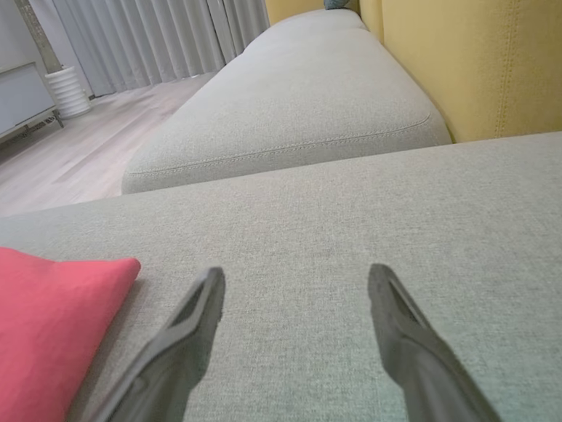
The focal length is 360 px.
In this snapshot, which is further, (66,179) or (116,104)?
(116,104)

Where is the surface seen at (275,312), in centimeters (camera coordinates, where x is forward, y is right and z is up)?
(19.2, -0.3, -5.6)

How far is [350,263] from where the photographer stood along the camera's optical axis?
0.696 feet

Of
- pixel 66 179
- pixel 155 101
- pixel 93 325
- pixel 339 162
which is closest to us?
pixel 93 325

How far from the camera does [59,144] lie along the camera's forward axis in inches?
97.56

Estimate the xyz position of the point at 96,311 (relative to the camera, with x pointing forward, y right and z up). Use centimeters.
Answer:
(19.6, -10.2, -5.5)

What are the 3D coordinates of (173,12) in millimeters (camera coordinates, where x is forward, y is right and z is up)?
(3478, -982, 1811)

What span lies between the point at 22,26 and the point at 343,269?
3962mm

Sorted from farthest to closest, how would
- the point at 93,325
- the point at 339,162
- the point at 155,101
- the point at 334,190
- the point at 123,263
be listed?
the point at 155,101 > the point at 339,162 > the point at 334,190 > the point at 123,263 > the point at 93,325

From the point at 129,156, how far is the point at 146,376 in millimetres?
1964

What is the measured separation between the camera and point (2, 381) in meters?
0.151

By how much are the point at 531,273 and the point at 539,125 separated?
13.91 inches

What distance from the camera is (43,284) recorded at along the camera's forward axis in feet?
0.669

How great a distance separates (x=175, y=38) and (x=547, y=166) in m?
3.886

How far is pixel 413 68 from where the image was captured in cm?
83.7

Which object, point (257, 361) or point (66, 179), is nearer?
point (257, 361)

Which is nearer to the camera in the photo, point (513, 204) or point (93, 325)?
point (93, 325)

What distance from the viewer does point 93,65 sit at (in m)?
3.808

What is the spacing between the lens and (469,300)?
0.171 meters

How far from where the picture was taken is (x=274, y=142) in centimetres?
56.6

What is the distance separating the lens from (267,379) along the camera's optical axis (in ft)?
0.520

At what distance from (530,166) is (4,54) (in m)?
3.722

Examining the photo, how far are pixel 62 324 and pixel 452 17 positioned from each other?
61.3cm
